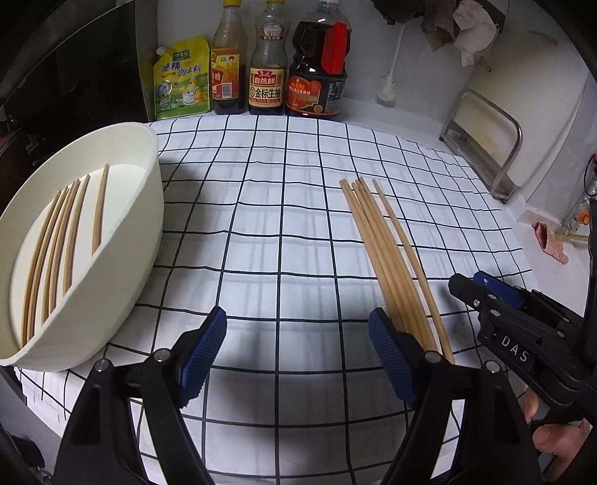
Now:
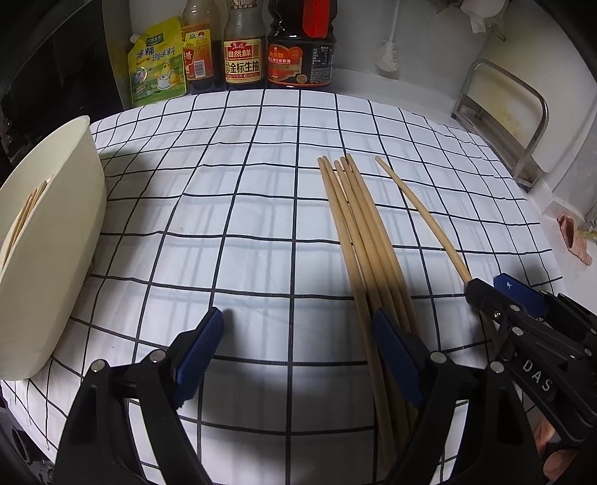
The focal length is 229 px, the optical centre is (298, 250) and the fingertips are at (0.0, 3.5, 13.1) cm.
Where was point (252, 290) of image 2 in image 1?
[308, 274]
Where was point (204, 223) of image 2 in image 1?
[262, 226]
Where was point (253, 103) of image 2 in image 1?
[279, 128]
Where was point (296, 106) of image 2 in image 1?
[315, 134]
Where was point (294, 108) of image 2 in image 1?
[313, 135]
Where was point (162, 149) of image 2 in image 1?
[205, 162]
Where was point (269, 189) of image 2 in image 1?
[307, 202]
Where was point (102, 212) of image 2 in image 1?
[163, 212]
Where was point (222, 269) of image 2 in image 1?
[283, 259]
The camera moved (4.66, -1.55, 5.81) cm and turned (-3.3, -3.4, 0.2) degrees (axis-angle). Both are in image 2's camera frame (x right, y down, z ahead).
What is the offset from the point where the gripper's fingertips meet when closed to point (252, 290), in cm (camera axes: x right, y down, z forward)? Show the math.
Match in image 1: (308, 274)
Lens distortion: small
Without the rotation = (308, 274) rotated by (3.3, 3.4, -0.2) degrees = (322, 261)
Parallax in x = 322 - 252 = 70 px
Pixels from centre = 322 - 298 = 24 px
Depth = (focal length * move right - pixels from centre * move ahead) / parallax = (229 * 4.66 - 24 * 5.81) / 70 = (1067.14 - 139.44) / 70 = 927.7 / 70 = 13.3 cm
Right of the camera = (x - centre x) * depth / focal length = (252 - 298) * 13.3 / 229 = -2.7 cm
Down from the camera = (y - centre y) * depth / focal length = (290 - 250) * 13.3 / 229 = 2.3 cm
Offset = (right, down, depth) - fingertips = (-2.7, 2.3, 13.3) - (0.0, 3.5, 13.1) = (-2.7, -1.2, 0.2) cm
Between the fingers? maybe
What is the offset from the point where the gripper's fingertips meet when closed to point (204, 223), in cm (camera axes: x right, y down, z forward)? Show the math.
Match in image 1: (262, 226)
Lens distortion: too large to triangulate
Estimated depth ≈ 15.5 cm
Right of the camera ≈ -6.8 cm
Down from the camera ≈ -1.9 cm
Offset = (right, down, depth) - fingertips = (-6.8, -1.9, 15.5) - (0.0, 3.5, 13.1) = (-6.8, -5.4, 2.4) cm
Between the fingers? no
